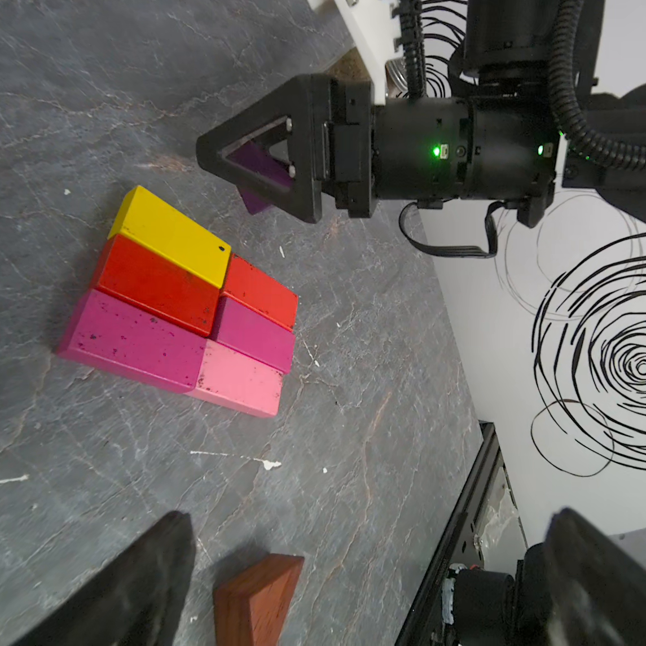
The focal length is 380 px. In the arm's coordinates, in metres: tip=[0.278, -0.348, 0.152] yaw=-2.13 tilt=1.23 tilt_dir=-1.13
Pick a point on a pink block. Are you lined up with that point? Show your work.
Pink block: pixel (117, 339)
Going straight down, the gripper lands at: (94, 518)
Error right in the image ≈ -0.017 m, ignoring height (the point only appears right of the landing spot because of the viewpoint)
Error up in the image ≈ 0.070 m
Image right, in the arm's axes = (cos(yaw), sin(yaw)) = (cos(-2.13), sin(-2.13)) = (-0.531, -0.848)
Image up, in the arm's axes = (-sin(yaw), cos(yaw)) = (0.848, -0.531)
Move = error right × image right + error up × image up = -0.017 × (-0.531, -0.848) + 0.070 × (0.848, -0.531) = (0.068, -0.023) m
Target = tip + move = (0.278, -0.348) + (0.068, -0.023) = (0.346, -0.371) m
Length of the move = √(0.068² + (-0.023)²) = 0.072 m
Lined up (within 0.02 m)? 0.072 ≥ 0.02, so no
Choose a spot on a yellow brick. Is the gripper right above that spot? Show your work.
Yellow brick: pixel (151, 221)
Going straight down, the gripper lands at: (94, 518)
Error right in the image ≈ -0.017 m, ignoring height (the point only appears right of the landing spot because of the viewpoint)
Error up in the image ≈ 0.133 m
Image right, in the arm's axes = (cos(yaw), sin(yaw)) = (cos(-2.13), sin(-2.13)) = (-0.531, -0.848)
Image up, in the arm's axes = (-sin(yaw), cos(yaw)) = (0.848, -0.531)
Move = error right × image right + error up × image up = -0.017 × (-0.531, -0.848) + 0.133 × (0.848, -0.531) = (0.122, -0.056) m
Target = tip + move = (0.278, -0.348) + (0.122, -0.056) = (0.400, -0.404) m
Length of the move = √(0.122² + (-0.056)²) = 0.134 m
Lined up (within 0.02 m)? 0.134 ≥ 0.02, so no
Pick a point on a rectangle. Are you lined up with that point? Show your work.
Rectangle: pixel (140, 277)
Going straight down, the gripper lands at: (94, 518)
Error right in the image ≈ -0.014 m, ignoring height (the point only appears right of the landing spot because of the viewpoint)
Error up in the image ≈ 0.102 m
Image right, in the arm's axes = (cos(yaw), sin(yaw)) = (cos(-2.13), sin(-2.13)) = (-0.531, -0.848)
Image up, in the arm's axes = (-sin(yaw), cos(yaw)) = (0.848, -0.531)
Move = error right × image right + error up × image up = -0.014 × (-0.531, -0.848) + 0.102 × (0.848, -0.531) = (0.094, -0.042) m
Target = tip + move = (0.278, -0.348) + (0.094, -0.042) = (0.372, -0.390) m
Length of the move = √(0.094² + (-0.042)²) = 0.103 m
Lined up (within 0.02 m)? 0.103 ≥ 0.02, so no
